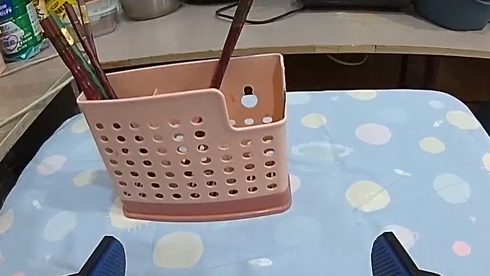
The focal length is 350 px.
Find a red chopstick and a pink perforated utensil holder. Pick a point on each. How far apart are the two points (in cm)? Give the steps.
Red chopstick: pixel (233, 29), depth ≈ 29.8 cm
Pink perforated utensil holder: pixel (186, 151), depth ≈ 30.9 cm
Difference across the image ≈ 11.6 cm
Depth difference = 30.9 − 29.8 = 1.1 cm
Distance = √(difference across the image² + depth difference²) = √(11.6² + 1.1²) = 11.7 cm
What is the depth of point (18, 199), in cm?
40.4
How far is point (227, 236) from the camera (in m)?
0.337
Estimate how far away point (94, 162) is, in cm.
45.4
